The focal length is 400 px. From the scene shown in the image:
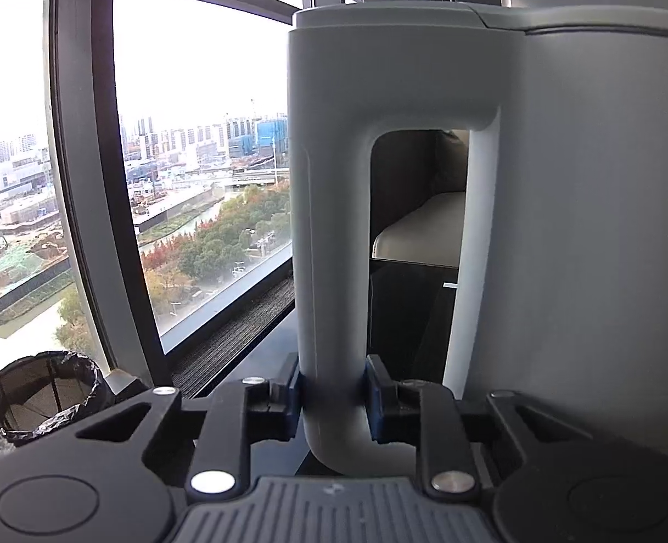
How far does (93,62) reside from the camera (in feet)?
2.514

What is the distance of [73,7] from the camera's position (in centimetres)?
71.8

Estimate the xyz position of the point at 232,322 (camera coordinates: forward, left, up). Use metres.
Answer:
(1.485, 0.379, -0.188)

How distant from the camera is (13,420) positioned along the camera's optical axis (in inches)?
25.04

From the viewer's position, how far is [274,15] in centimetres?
168.5

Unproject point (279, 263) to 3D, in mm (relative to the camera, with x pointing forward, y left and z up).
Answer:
(1879, 251, 39)

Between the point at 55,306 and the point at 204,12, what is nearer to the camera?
the point at 55,306

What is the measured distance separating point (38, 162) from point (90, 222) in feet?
0.751

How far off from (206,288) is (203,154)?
1.743ft

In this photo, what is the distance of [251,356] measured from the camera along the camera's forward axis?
1.288m

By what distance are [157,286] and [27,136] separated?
66.7cm

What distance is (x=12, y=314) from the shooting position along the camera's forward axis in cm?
80.4

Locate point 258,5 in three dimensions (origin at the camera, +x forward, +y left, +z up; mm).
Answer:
(1541, 339, 1207)

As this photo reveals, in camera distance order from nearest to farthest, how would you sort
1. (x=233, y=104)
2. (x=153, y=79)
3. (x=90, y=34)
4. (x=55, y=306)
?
1. (x=90, y=34)
2. (x=55, y=306)
3. (x=153, y=79)
4. (x=233, y=104)

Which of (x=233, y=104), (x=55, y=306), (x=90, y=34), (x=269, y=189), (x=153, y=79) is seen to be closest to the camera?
(x=90, y=34)

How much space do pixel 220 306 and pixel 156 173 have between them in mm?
536

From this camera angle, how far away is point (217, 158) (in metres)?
1.584

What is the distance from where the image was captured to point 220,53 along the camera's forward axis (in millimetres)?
1501

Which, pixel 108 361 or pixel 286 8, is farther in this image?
pixel 286 8

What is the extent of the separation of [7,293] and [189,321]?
67.3 centimetres

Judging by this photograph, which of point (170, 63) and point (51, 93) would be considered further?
point (170, 63)

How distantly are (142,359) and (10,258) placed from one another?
0.474 metres

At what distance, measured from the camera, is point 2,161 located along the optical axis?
73.0 centimetres
